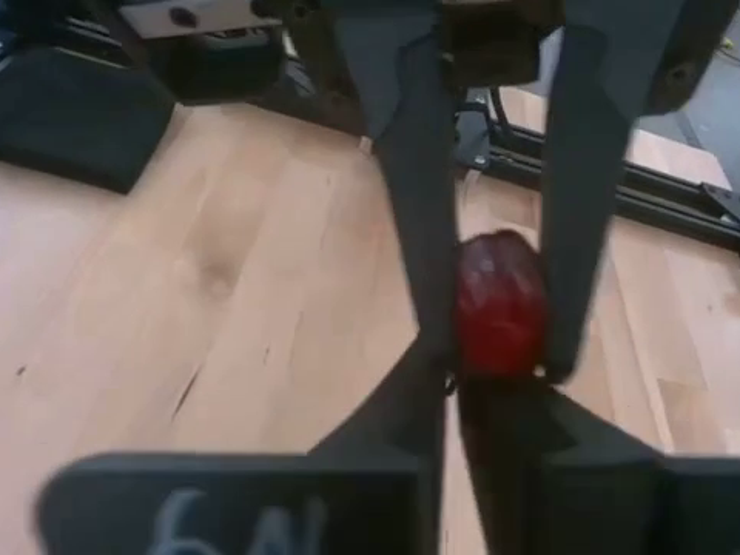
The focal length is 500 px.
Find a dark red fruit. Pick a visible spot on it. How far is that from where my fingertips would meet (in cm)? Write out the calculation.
Where the fingertips would meet: pixel (440, 362), depth ≈ 10.9 cm
Dark red fruit: pixel (501, 307), depth ≈ 9.0 cm
Forward = object depth - fingertip depth = 9.0 - 10.9 = -1.9 cm
Right of the fingertips ≈ 0.9 cm
Down from the fingertips ≈ -1.3 cm
Straight-line distance = √(forward² + right² + down²) = √((-1.9)² + 0.9² + (-1.3)²) = 2.5 cm
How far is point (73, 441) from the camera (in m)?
0.257
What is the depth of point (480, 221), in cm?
45.1
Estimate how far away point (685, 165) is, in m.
0.600
